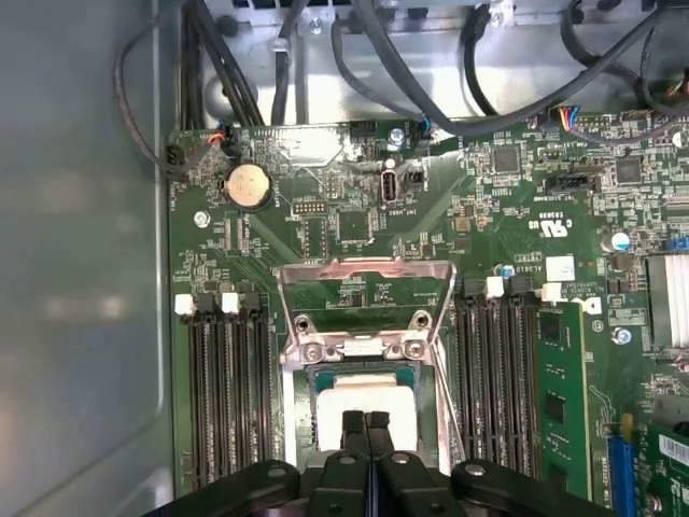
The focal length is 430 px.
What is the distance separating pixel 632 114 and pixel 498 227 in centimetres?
8.5

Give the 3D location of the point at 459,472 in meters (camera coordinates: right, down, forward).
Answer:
(0.029, 0.051, 0.104)

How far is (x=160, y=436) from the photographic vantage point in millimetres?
191

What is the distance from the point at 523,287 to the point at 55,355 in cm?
17.3

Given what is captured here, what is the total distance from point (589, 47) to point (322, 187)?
0.521 ft

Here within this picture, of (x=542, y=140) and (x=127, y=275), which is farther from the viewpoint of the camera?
(x=542, y=140)

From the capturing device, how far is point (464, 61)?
0.215 m

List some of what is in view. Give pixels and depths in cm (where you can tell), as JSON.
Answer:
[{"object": "cpu cover", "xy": [365, 267]}, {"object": "coin battery", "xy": [245, 185], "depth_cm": 19.9}]

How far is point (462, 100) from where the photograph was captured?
0.218 meters

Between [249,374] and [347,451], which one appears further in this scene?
[249,374]

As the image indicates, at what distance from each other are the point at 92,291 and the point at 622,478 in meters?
0.231

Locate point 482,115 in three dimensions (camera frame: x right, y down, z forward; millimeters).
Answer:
(72, -75, 217)

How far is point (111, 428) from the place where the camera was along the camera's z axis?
0.506ft

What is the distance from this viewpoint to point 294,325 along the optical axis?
19.7 cm

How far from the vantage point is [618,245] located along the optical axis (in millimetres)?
192

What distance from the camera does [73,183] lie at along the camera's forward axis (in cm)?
13.5

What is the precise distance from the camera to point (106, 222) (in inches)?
6.08

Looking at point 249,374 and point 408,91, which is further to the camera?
point 249,374
